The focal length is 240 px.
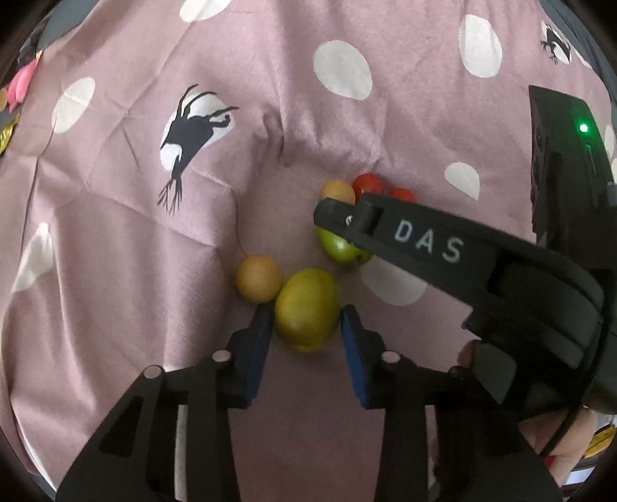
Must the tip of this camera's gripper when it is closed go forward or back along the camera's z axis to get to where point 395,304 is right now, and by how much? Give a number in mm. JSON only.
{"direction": "forward", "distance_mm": 26}

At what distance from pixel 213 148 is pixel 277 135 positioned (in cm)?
5.4

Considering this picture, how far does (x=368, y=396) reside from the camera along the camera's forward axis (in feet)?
0.21

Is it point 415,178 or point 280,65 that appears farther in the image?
point 415,178

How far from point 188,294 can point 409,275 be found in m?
0.15

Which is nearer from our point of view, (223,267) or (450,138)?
(223,267)

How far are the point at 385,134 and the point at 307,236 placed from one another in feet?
0.38

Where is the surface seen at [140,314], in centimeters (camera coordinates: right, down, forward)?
(-9.4, 3.5, 10.4)

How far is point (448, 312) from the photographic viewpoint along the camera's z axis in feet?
0.55

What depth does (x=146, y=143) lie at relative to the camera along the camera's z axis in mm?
142

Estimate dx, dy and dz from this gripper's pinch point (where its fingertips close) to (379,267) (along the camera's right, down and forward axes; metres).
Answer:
(0.051, -0.024, 0.036)

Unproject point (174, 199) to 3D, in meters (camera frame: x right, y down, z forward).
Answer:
(-0.080, -0.031, 0.122)

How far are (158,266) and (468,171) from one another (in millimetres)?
332

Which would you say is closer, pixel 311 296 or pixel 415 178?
pixel 311 296

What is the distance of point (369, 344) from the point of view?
8.5 cm

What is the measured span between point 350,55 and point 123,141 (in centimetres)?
21.9

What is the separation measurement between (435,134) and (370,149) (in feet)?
0.40

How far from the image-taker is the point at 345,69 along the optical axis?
170 mm

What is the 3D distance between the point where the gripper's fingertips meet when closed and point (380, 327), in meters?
0.05

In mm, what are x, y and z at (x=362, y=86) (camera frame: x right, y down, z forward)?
(51, -159, 182)

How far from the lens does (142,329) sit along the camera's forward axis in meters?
0.10

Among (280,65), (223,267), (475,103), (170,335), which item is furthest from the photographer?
(475,103)

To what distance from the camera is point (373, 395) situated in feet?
0.20

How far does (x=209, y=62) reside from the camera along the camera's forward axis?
148mm

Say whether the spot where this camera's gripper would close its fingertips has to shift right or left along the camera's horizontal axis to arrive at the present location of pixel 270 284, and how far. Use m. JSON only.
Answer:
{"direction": "left", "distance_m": 0.019}

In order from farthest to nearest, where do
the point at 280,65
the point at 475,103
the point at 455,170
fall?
1. the point at 455,170
2. the point at 475,103
3. the point at 280,65

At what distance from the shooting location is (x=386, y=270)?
0.549 ft
